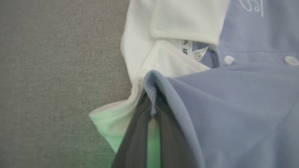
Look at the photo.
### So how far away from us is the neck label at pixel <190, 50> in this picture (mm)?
104

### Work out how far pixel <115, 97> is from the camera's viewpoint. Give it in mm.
101

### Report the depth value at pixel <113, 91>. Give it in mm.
103

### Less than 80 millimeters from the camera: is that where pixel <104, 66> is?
nope

